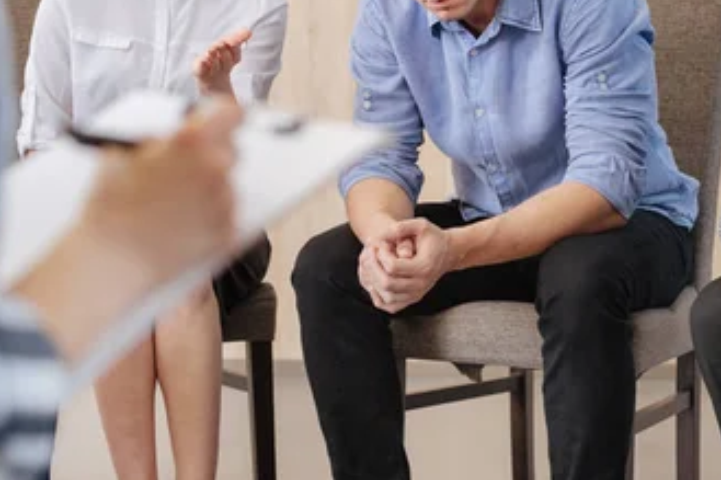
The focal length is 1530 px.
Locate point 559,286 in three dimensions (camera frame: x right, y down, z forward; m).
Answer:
(0.26, 0.06, 2.02)

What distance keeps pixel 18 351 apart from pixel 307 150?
21cm

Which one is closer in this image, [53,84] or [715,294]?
[715,294]

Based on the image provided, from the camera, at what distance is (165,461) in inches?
121

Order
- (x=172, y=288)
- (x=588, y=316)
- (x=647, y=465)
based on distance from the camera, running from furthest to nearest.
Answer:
(x=647, y=465)
(x=588, y=316)
(x=172, y=288)

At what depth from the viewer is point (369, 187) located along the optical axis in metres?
2.34

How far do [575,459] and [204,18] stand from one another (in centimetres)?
98

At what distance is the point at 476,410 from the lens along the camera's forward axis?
11.0 ft

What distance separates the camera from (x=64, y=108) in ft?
8.24

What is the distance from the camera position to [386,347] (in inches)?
86.0

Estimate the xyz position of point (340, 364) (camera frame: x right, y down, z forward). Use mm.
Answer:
(-28, 177, 2190)

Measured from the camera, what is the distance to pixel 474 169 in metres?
2.37

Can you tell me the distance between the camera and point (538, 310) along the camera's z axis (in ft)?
6.83

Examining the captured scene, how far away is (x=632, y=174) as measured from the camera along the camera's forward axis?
2.14m

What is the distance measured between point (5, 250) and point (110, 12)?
1855mm

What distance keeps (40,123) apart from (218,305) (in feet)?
1.56

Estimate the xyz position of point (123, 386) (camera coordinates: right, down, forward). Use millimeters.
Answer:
(-347, 215, 2266)

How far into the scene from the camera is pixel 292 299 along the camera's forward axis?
374 centimetres

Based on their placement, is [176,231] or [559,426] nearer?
[176,231]

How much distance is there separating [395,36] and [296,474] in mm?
962

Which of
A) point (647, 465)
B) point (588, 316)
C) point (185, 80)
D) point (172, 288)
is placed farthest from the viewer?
point (647, 465)

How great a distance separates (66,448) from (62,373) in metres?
2.55
